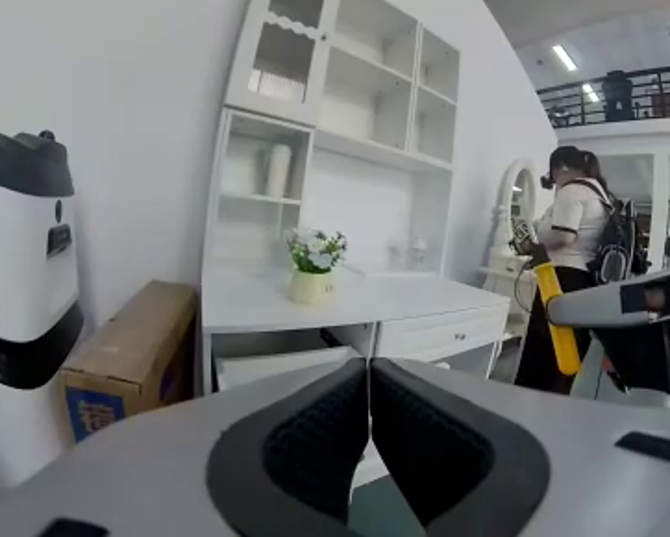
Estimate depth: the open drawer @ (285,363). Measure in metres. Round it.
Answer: 0.67 metres
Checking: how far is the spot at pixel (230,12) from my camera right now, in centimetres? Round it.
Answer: 80 centimetres
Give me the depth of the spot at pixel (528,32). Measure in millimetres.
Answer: 3137 millimetres
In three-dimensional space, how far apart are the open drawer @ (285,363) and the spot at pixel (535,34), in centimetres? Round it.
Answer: 607 centimetres
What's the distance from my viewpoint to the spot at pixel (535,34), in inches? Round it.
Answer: 121 inches
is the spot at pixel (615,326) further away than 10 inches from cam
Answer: no
